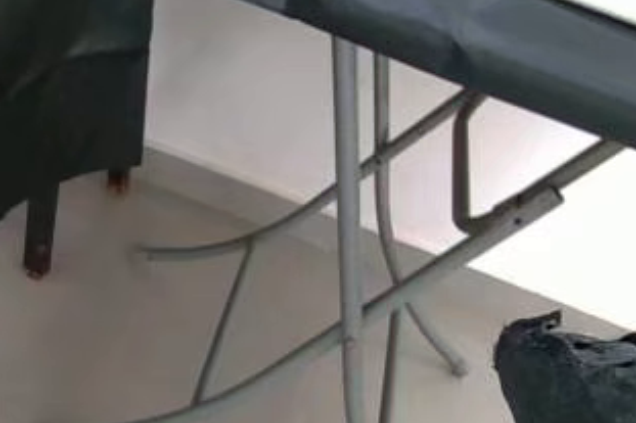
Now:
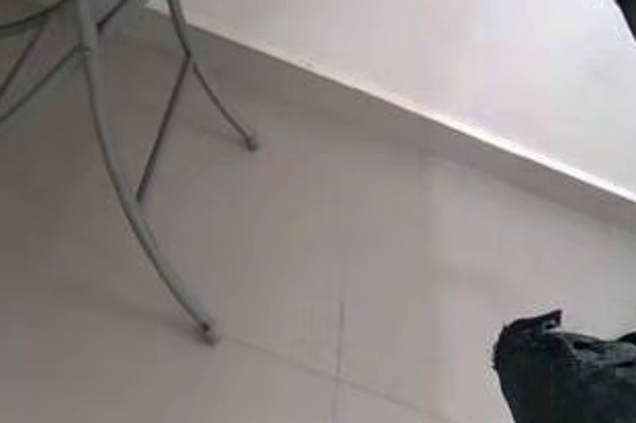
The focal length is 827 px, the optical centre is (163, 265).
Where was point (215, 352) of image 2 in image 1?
out of view
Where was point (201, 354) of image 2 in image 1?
out of view
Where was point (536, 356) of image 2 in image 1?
on the gripper
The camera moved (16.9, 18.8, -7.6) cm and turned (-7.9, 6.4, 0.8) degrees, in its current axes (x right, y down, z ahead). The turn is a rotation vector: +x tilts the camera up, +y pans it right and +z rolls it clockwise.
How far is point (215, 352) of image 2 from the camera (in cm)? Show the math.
Match in image 1: out of view, so can't triangulate
Estimated depth: about 110.2 cm
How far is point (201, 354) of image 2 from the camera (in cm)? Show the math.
Match in image 1: out of view, so can't triangulate
Estimated depth: about 109.1 cm
